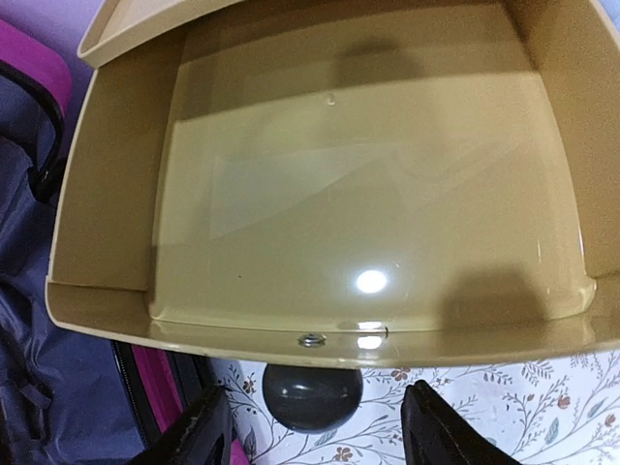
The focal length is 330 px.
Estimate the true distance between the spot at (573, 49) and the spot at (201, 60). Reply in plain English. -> About 17.8 centimeters.
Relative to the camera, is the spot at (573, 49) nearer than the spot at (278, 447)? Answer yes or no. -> Yes.
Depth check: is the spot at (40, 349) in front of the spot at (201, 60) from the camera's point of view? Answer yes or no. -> No.
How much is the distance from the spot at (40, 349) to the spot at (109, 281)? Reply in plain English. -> ~43.1 centimeters
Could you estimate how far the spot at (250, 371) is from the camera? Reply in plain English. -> Looks like 27.7 centimeters.
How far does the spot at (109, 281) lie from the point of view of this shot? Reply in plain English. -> About 12.4 centimeters.
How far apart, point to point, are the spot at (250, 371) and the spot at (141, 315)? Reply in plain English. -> 16.5 centimeters
